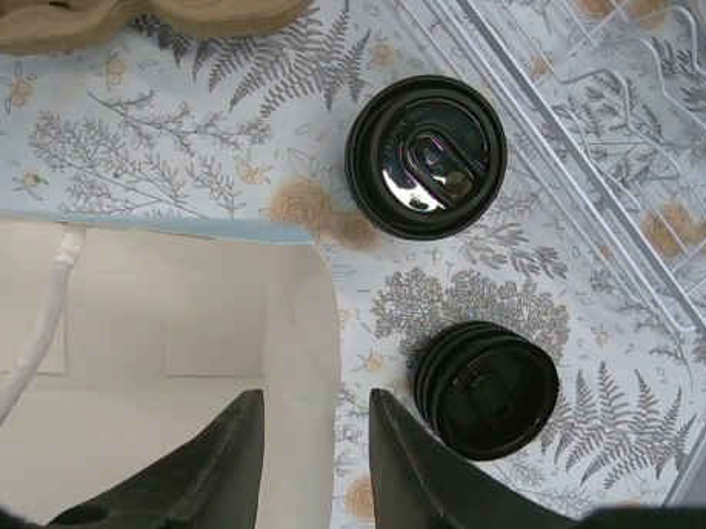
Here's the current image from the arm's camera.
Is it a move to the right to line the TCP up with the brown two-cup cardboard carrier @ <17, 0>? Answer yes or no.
no
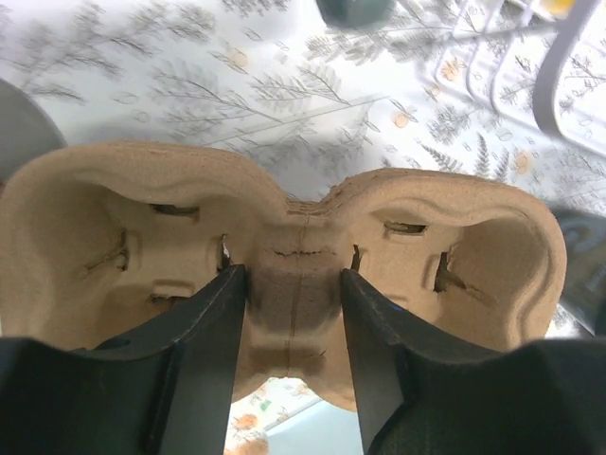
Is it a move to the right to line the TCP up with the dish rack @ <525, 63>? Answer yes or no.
yes
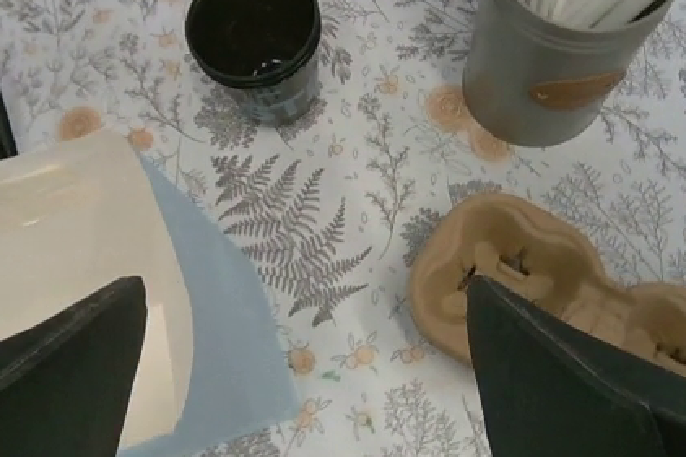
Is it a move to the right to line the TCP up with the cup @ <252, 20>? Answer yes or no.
no
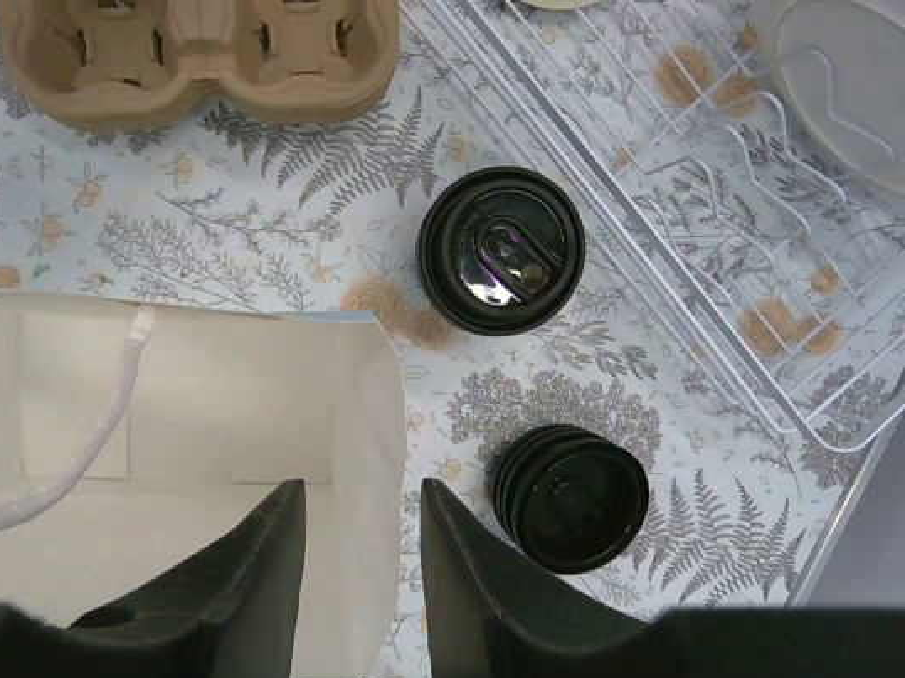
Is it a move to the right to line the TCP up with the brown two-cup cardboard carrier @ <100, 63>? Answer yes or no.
no
